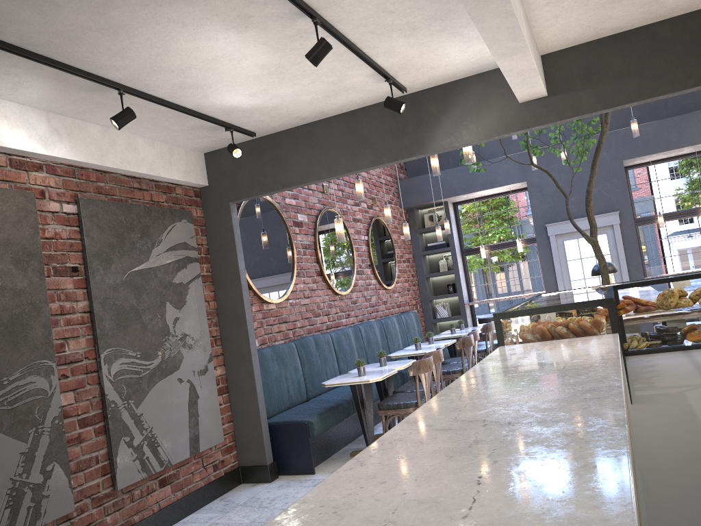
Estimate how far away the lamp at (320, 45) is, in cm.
322.7
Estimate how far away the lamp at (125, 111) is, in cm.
375.6
